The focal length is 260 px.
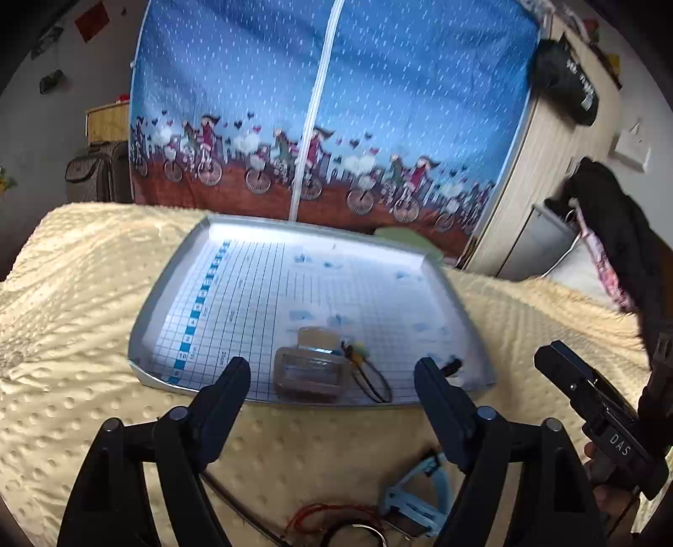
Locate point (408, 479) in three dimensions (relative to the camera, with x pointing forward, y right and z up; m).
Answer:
(0.160, 0.060, -0.147)

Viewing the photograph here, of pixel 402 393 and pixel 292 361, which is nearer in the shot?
pixel 292 361

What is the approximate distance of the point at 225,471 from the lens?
0.463ft

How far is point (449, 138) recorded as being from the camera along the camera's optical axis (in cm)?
70.3

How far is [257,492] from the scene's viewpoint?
0.136 m

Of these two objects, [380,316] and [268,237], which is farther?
[268,237]

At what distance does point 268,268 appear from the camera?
1.045 feet

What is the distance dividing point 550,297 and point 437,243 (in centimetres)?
54.7

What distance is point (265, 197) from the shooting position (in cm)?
87.6

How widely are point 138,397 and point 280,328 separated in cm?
15.5

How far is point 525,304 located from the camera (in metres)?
0.415

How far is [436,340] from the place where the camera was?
297 millimetres

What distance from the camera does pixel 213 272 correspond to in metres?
0.287

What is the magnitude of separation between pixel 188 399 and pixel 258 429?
6.1 cm

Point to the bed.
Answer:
[75,303]

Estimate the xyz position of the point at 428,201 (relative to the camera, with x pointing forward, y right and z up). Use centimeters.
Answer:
(87.2, 35.5, 34.1)

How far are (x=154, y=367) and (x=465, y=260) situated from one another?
4.212 feet
